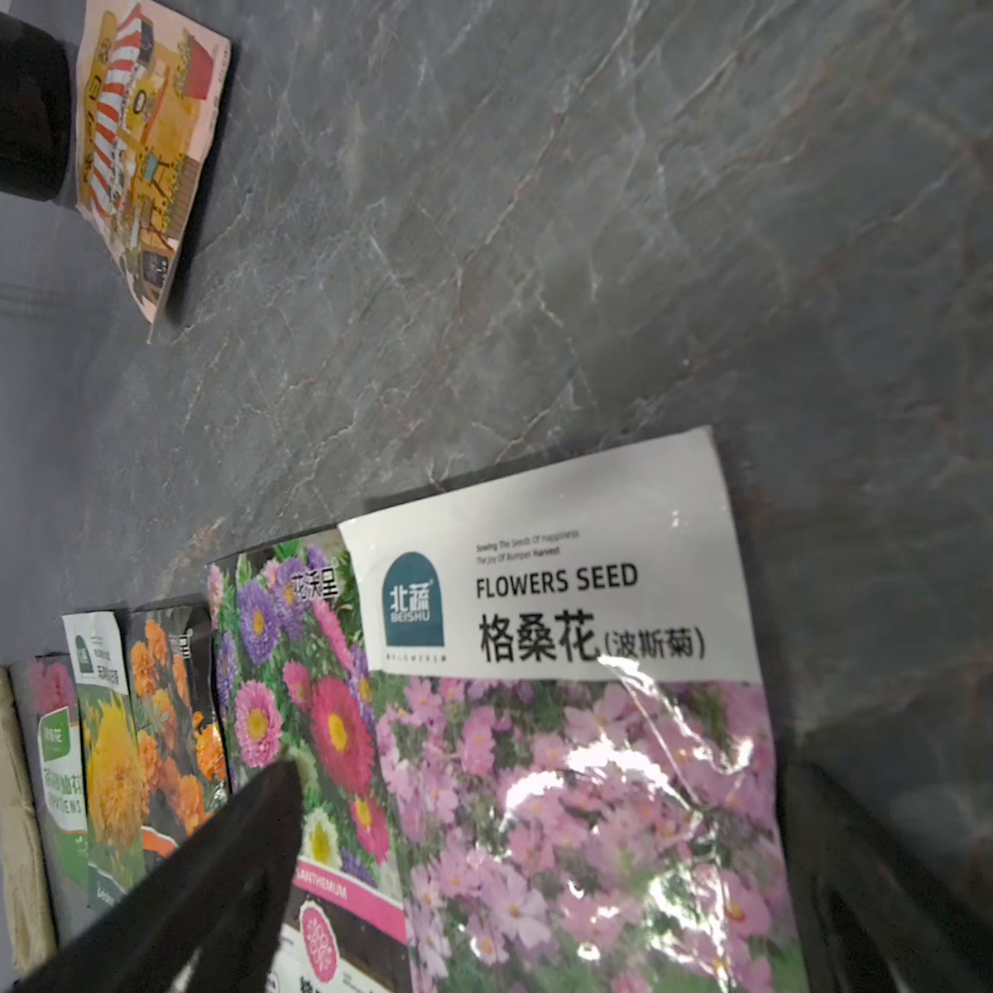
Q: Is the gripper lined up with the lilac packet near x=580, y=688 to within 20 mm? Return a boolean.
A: True
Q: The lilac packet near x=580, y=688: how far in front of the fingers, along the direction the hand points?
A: 2.6 cm.
